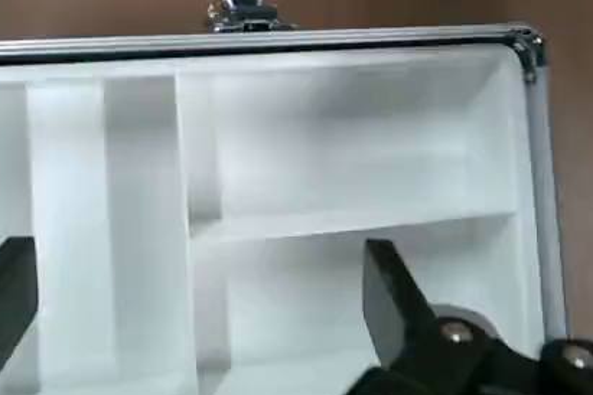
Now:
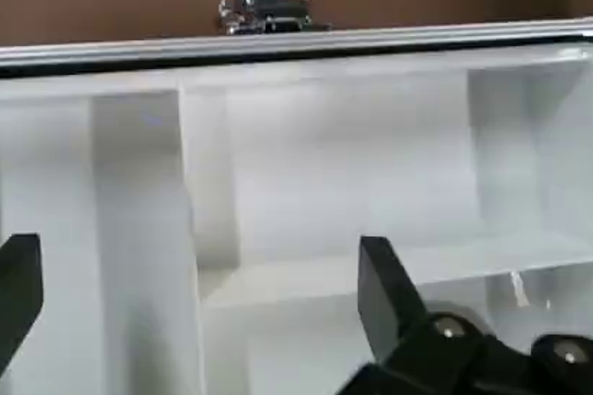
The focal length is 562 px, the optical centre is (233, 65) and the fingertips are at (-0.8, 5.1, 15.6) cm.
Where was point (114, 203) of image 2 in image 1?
[122, 164]
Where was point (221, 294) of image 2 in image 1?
[207, 238]
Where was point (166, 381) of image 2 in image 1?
[161, 308]
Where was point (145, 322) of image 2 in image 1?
[145, 261]
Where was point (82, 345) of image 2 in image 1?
[95, 282]
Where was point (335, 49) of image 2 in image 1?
[299, 45]
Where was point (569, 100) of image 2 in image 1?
[485, 88]
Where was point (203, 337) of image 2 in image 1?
[192, 276]
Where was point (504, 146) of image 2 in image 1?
[434, 123]
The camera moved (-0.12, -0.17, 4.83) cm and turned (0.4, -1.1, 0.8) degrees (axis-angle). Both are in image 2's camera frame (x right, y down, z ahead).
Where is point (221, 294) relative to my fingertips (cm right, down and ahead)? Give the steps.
Match in image 1: (207, 238)
Lens distortion: small
Corrected for the turn = (207, 238) rotated by (-0.4, 1.1, -0.8) degrees = (220, 242)
Parallax in y = 242 - 294 = -52 px
Pixels from centre = 242 - 65 = 177 px
Depth = (focal length · move down - pixels from centre · move ahead) / parallax = (562 · (-0.17) - 177 · 4.83) / (-52) = (-95.54 - 854.91) / (-52) = -950.45 / (-52) = 18.3 cm
Right of the camera = (x - centre x) · depth / focal length = (221 - 233) · 18.3 / 562 = -0.4 cm
Down from the camera = (y - centre y) · depth / focal length = (294 - 65) · 18.3 / 562 = 7.5 cm
Offset = (right, down, depth) - fingertips = (-0.4, 7.5, 18.3) - (-0.8, 5.1, 15.6) = (0.4, 2.4, 2.7) cm
Is that point where the fingertips would close? no
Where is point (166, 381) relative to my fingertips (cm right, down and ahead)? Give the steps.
Match in image 1: (161, 308)
Lens distortion: small
Corrected for the turn = (161, 308) rotated by (-0.4, 1.1, -0.8) degrees = (175, 313)
Parallax in y = 313 - 381 = -68 px
Pixels from centre = 313 - 65 = 248 px
Depth = (focal length · move down - pixels from centre · move ahead) / parallax = (562 · (-0.17) - 248 · 4.83) / (-68) = (-95.54 - 1197.84) / (-68) = -1293.38 / (-68) = 19.0 cm
Right of the camera ≈ -2.3 cm
Down from the camera ≈ 10.8 cm
Offset = (right, down, depth) - fingertips = (-2.3, 10.8, 19.0) - (-0.8, 5.1, 15.6) = (-1.5, 5.7, 3.4) cm
Is that point where the fingertips would close? no
